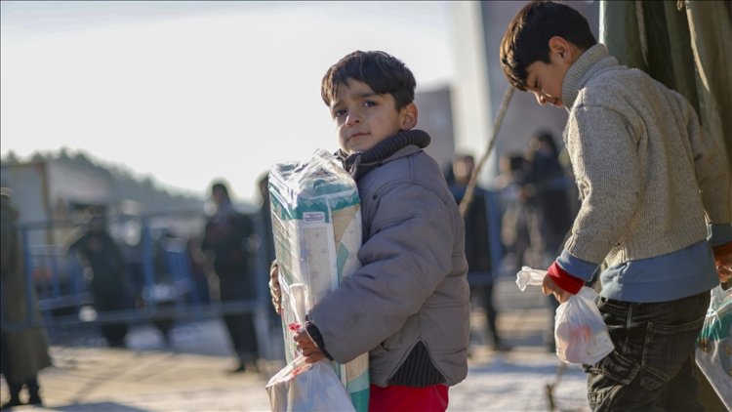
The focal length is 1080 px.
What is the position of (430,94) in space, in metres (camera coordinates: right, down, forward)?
(3.26, -5.62, 54.16)

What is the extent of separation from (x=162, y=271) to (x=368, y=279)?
13.9 m

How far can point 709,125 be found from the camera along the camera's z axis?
381 cm

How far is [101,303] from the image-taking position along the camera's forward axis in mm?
12477

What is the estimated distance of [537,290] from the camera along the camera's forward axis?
564 inches

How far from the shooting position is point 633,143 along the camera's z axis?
3.04 metres

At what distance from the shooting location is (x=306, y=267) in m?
2.73

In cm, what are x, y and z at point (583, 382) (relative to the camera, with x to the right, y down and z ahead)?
(124, 101, 616)

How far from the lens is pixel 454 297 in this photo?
2.89 meters

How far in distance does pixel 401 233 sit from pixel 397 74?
0.53 meters

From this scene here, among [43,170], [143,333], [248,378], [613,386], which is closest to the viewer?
[613,386]

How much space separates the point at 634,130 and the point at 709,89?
94 centimetres

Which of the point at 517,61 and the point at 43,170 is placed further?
the point at 43,170

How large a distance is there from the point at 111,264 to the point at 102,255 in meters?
0.14

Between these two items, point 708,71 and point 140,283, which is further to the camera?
point 140,283

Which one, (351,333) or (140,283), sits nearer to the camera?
(351,333)

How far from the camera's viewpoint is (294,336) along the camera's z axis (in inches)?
107

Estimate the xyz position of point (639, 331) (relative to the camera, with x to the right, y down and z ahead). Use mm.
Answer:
(797, 365, 3135)

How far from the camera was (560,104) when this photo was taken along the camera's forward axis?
3.40 metres

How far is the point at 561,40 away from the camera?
10.7 ft

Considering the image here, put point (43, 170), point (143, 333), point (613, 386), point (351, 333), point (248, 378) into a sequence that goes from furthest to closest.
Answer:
point (143, 333) > point (43, 170) > point (248, 378) > point (613, 386) > point (351, 333)

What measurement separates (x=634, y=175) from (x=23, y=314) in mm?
6062

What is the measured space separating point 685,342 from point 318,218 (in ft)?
4.08
